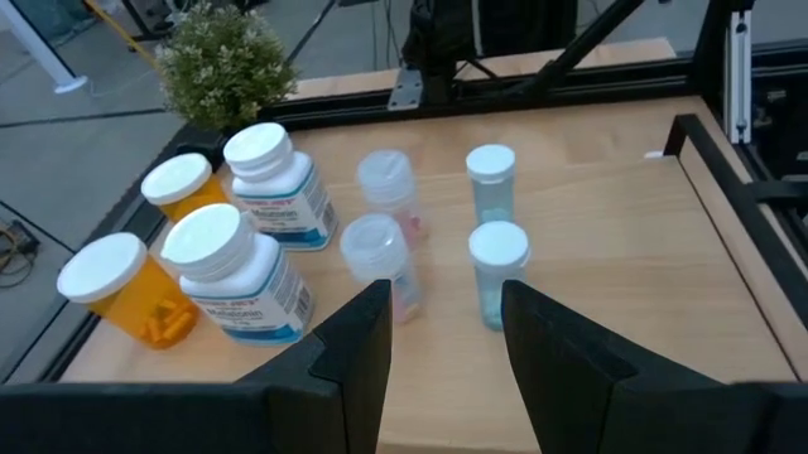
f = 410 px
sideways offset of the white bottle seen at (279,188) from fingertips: Left: 8.7 centimeters.
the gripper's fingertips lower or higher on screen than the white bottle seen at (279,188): Lower.
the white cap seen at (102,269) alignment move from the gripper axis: Left: 17.2 centimeters and down: 3.7 centimeters.
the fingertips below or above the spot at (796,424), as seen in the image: Above.
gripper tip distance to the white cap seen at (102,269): 20.1 centimeters.
